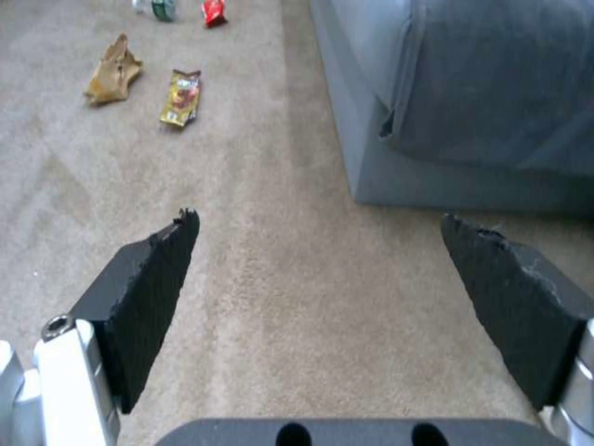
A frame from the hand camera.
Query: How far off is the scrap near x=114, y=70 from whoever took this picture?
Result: It's 0.751 metres away.
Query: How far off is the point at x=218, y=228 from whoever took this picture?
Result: It's 0.536 metres away.
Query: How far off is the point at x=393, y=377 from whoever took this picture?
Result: It's 0.409 metres away.
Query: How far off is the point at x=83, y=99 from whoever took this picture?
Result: It's 0.740 metres away.
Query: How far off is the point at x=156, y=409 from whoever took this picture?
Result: It's 0.363 metres away.
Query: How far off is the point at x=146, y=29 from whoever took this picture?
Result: It's 1.012 metres away.
